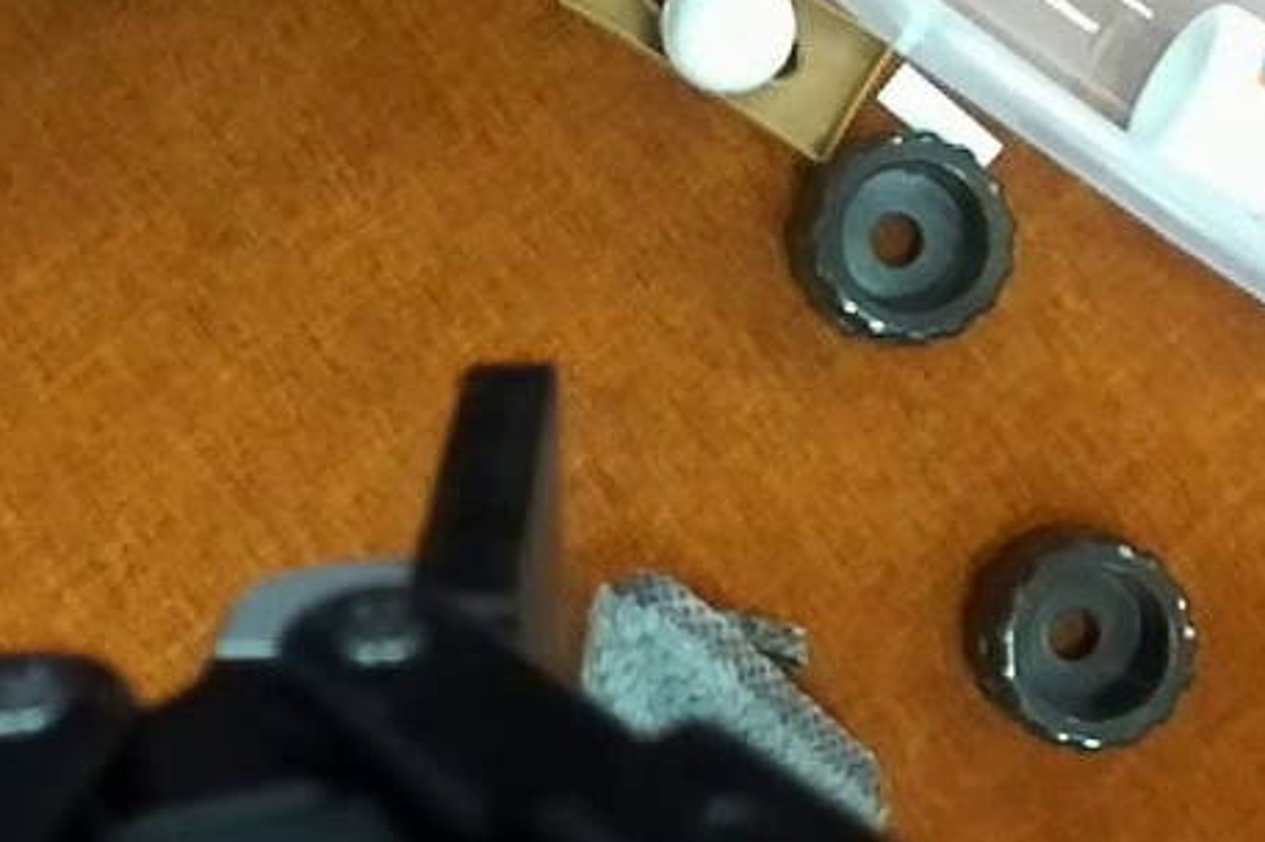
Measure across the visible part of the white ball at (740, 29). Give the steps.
Physical span ≈ 3.6 cm
Opposite edges: (660, 29), (795, 29)
Span in the image = 795 - 660 = 135 px
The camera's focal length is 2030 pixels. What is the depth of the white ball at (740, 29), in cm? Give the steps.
Distance = focal length × physical span / span in the image = 2030 × 3.6 / 135 = 54.1 cm
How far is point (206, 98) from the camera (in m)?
0.54
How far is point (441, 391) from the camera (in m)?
0.55
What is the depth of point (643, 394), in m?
0.55
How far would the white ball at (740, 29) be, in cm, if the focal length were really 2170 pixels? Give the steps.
Distance = focal length × physical span / span in the image = 2170 × 3.6 / 135 = 57.9 cm
